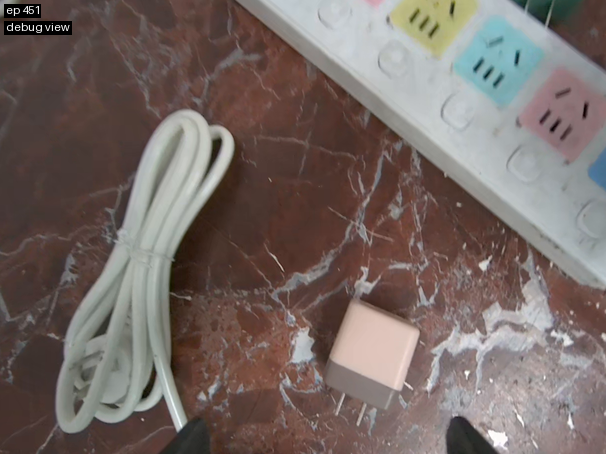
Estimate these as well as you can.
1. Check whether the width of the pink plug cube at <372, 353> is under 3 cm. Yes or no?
No.
